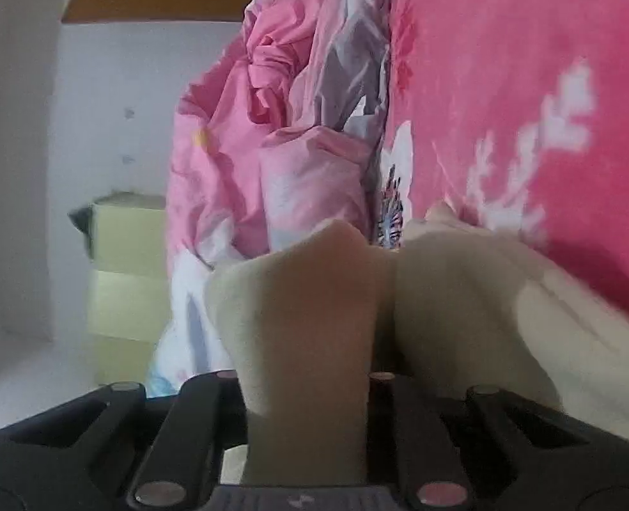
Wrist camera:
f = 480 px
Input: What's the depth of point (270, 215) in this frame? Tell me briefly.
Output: 24.4 inches, roughly.
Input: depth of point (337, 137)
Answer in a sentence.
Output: Its depth is about 22.5 inches.
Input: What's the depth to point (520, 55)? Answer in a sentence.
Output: It's about 6.6 inches away.
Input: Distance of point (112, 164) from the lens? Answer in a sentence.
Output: It's about 101.9 inches away.
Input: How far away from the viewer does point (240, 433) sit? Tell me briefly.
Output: Close to 3.5 inches.
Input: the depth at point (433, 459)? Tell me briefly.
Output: Estimated at 2.6 inches.
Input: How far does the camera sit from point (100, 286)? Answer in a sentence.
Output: It's about 94.4 inches away.
